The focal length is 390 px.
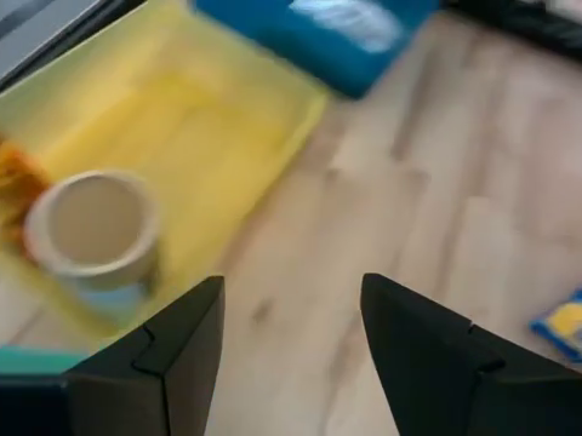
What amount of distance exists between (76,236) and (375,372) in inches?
8.76

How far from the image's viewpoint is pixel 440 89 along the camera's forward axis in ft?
1.51

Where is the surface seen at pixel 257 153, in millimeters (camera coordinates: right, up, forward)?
(-32, 60, 364)

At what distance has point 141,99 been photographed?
36.7 centimetres

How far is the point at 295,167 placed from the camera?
1.200ft

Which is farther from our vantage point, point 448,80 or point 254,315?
point 448,80

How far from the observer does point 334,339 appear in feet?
0.97

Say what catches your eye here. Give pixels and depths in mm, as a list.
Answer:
- tan can [95, 233]: 181 mm

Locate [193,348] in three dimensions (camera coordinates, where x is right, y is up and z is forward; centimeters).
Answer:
(-1.8, -2.5, 7.2)

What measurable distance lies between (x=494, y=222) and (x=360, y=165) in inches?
5.29

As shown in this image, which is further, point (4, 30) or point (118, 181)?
point (4, 30)

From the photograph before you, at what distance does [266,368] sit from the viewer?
274 mm

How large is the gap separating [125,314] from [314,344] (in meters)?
0.14

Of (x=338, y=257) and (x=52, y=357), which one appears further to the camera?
(x=338, y=257)

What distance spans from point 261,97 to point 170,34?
0.354 feet

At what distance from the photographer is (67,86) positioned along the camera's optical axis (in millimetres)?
327

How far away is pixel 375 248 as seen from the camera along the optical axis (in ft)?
1.12

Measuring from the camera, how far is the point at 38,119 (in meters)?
0.33
